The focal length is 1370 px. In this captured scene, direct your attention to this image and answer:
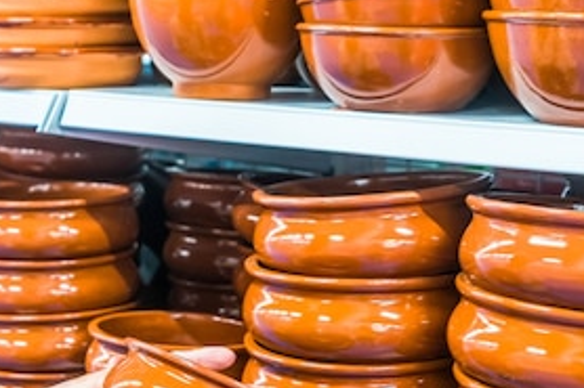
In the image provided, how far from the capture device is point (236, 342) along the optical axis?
1490 millimetres

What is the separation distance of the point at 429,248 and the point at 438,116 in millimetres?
119

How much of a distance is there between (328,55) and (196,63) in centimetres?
18

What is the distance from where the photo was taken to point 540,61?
1098mm

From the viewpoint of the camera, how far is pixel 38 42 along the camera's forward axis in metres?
1.56

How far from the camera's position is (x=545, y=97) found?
1114 mm

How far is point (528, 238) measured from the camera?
1.10 meters

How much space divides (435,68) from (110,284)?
0.56m

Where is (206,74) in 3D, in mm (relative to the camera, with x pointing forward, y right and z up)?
(1367, -85, 119)

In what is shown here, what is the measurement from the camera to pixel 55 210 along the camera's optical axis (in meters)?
1.56

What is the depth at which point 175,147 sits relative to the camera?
1.72 meters

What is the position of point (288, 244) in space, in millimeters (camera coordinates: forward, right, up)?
(1237, -3, -46)

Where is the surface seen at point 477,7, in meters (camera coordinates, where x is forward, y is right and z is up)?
(1.21, 0.17, 0.17)

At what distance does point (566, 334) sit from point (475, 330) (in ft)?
0.26

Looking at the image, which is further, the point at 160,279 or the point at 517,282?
the point at 160,279

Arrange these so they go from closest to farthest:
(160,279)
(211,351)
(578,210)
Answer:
(578,210) < (211,351) < (160,279)

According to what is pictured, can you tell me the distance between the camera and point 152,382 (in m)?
1.13

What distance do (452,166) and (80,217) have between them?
21.8 inches

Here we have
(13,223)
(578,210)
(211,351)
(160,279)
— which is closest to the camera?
(578,210)

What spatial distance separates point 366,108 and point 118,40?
1.47 ft

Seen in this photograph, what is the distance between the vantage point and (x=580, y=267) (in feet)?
3.55

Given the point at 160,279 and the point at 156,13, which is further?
the point at 160,279
